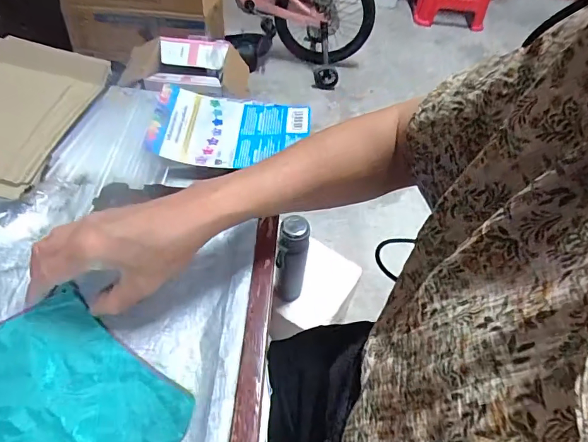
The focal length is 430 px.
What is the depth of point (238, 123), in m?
0.490
